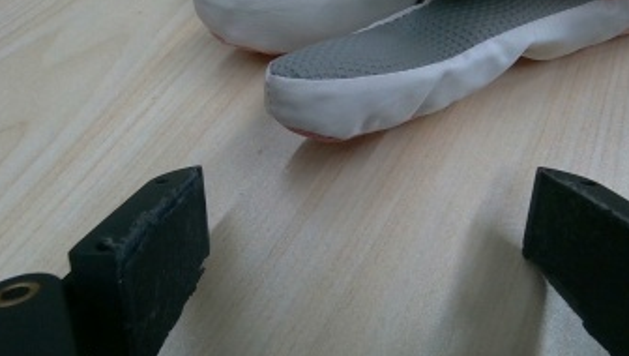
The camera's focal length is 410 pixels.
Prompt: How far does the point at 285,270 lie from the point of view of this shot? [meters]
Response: Close to 0.102 m.

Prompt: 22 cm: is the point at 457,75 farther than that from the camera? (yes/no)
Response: no

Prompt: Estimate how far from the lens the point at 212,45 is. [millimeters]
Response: I'd say 136 mm.

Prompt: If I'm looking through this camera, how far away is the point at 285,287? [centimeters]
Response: The point at 285,287 sits about 10.1 cm away.

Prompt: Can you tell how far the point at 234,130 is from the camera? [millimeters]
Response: Close to 121 mm.

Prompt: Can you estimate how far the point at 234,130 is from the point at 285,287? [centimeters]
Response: approx 4.9 cm

